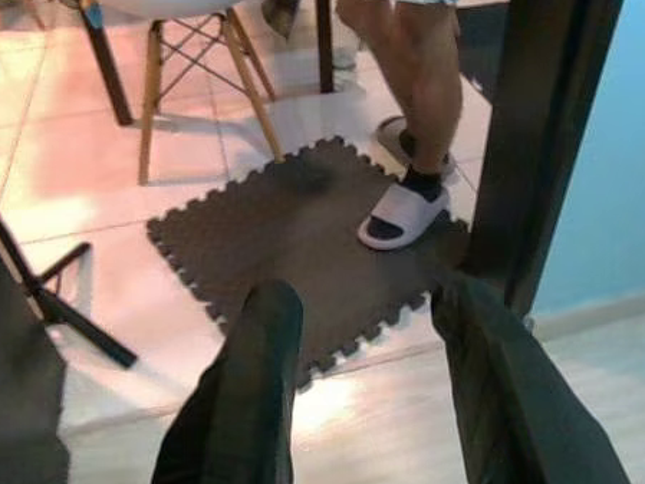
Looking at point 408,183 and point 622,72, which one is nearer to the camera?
point 622,72

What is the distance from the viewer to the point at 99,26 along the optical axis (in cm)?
129.8

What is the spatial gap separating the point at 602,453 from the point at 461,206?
122.5 centimetres

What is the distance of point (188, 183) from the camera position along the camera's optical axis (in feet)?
4.42

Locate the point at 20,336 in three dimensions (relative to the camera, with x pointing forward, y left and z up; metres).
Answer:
(0.827, 0.423, -0.132)

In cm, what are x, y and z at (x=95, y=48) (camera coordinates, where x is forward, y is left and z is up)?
(139.2, 55.1, 47.1)

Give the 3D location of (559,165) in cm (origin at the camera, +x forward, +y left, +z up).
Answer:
(78.1, -32.0, 10.3)

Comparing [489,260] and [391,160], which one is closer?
[489,260]

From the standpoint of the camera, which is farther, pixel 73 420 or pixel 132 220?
pixel 132 220

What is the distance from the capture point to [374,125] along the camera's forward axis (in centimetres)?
148.8

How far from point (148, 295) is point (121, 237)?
0.18 m

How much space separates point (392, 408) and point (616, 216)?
451 mm

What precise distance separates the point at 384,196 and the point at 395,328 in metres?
0.35

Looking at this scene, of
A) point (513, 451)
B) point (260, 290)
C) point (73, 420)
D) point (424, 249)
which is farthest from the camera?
point (424, 249)

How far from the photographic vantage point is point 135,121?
5.034 feet

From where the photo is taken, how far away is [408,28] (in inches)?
35.96

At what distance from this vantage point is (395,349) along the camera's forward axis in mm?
1016

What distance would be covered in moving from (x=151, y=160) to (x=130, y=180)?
8.4cm

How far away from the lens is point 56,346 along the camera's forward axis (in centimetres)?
97.2

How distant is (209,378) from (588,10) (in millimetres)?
719

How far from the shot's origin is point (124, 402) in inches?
37.47

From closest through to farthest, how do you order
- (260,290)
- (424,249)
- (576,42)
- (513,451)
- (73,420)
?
(513,451)
(260,290)
(576,42)
(73,420)
(424,249)

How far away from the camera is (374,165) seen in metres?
1.36
